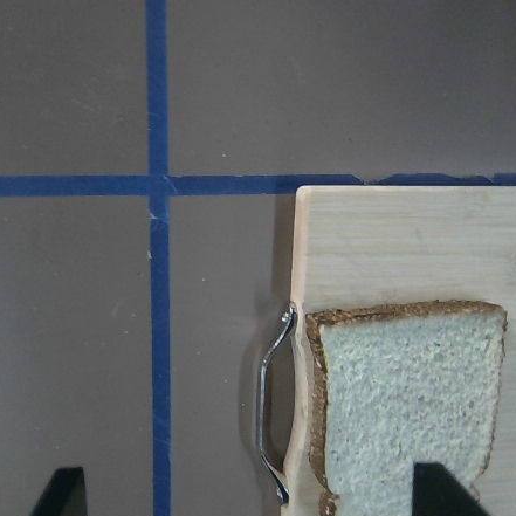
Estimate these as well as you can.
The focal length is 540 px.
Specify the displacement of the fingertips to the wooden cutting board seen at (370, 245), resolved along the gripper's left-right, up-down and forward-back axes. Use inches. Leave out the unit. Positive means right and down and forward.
3, -3, 5

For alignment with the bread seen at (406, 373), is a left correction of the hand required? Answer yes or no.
No

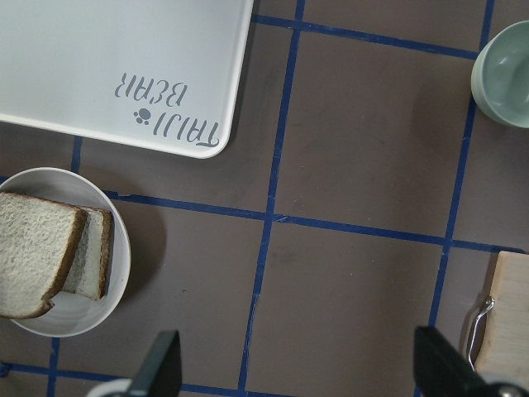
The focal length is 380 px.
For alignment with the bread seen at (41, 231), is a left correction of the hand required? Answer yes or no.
Yes

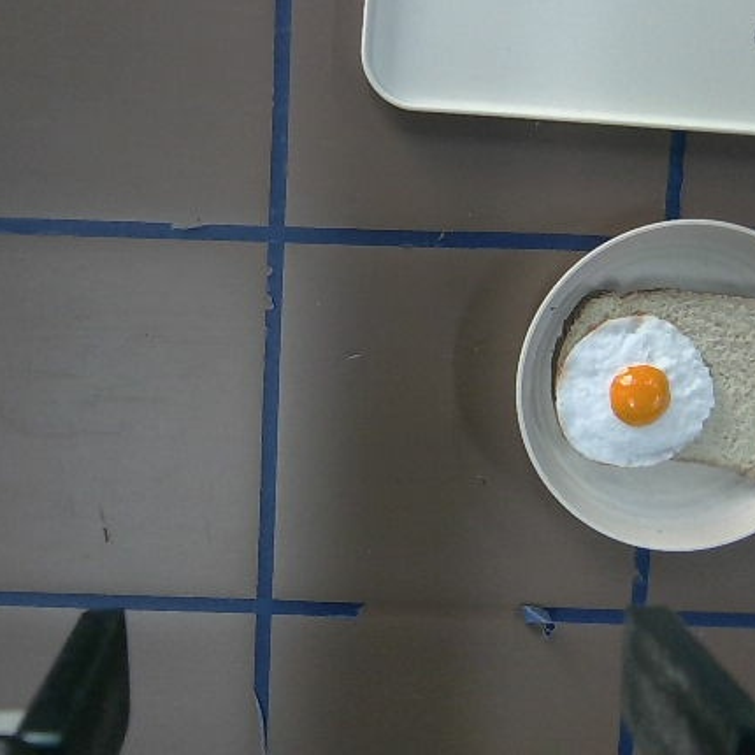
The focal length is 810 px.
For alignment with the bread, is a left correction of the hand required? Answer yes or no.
No

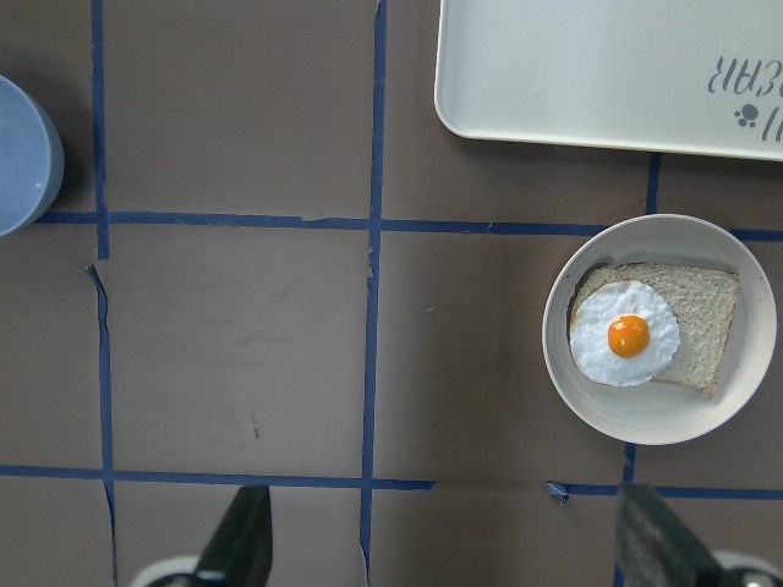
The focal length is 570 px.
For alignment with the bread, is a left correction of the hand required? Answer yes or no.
No

